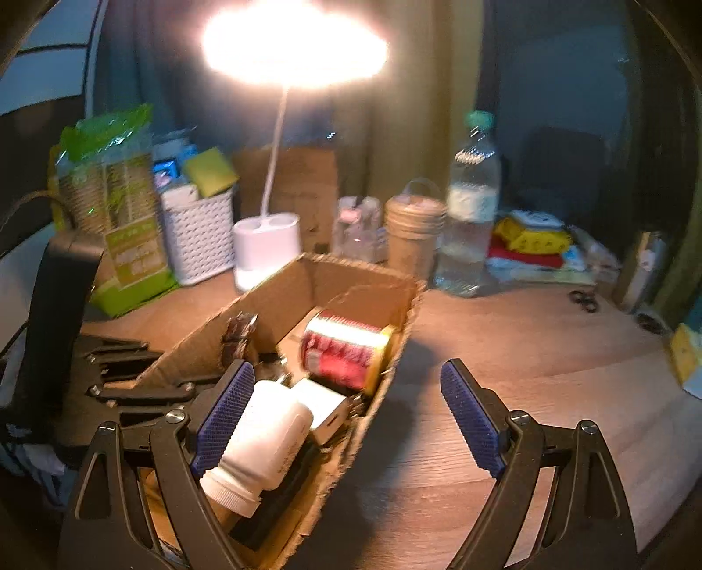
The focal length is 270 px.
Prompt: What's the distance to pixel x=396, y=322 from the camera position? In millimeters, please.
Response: 269

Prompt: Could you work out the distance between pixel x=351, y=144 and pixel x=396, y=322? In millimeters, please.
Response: 325

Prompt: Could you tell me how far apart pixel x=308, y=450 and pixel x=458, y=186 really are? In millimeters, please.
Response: 295

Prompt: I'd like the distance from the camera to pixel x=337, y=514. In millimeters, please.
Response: 127

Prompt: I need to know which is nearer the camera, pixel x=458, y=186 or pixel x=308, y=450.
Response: pixel x=308, y=450

